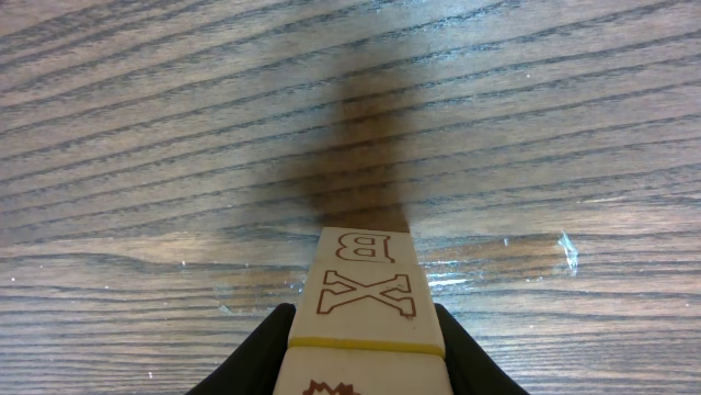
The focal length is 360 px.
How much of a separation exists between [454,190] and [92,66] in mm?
123

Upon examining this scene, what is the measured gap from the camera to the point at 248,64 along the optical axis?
10.9cm

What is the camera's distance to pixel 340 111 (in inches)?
4.42

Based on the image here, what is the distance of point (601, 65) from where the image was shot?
0.339 ft

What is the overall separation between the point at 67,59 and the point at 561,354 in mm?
202

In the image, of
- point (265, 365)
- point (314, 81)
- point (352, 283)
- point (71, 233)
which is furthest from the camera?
point (71, 233)

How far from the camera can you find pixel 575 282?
0.125 metres

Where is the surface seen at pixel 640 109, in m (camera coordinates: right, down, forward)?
(0.087, -0.027, 0.106)

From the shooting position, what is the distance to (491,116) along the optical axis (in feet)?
0.360

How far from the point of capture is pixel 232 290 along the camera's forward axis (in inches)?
5.31

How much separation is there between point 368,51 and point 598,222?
3.71 inches

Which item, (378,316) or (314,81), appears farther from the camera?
(314,81)

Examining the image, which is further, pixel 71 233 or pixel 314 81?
pixel 71 233

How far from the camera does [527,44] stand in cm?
10.3

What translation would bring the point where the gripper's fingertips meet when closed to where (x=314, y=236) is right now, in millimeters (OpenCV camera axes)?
(-12, -20, 31)

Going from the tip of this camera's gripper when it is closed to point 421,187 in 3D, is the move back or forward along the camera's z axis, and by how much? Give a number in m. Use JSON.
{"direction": "forward", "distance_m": 0.023}

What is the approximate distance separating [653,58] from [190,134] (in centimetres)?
14.3

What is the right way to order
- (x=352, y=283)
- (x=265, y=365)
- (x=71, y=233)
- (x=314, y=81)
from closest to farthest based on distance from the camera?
(x=265, y=365) < (x=352, y=283) < (x=314, y=81) < (x=71, y=233)

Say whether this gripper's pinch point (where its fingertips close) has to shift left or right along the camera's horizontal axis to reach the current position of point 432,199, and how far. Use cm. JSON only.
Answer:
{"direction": "right", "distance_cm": 2.8}

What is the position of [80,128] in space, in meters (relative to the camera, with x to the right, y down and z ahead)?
(-0.092, -0.024, 0.119)

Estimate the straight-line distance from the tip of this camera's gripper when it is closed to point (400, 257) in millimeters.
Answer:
24

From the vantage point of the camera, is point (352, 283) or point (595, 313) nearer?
point (352, 283)

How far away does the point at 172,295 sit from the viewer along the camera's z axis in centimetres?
13.7

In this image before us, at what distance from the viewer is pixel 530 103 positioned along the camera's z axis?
108mm

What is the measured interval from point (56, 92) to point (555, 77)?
158 millimetres

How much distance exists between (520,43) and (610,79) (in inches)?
1.15

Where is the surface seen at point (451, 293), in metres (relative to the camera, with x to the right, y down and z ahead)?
(0.036, 0.035, 0.130)
